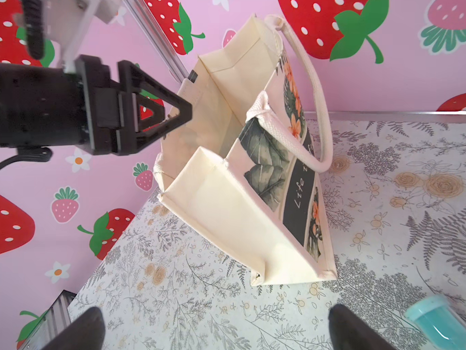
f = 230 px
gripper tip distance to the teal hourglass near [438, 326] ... 27.5cm.
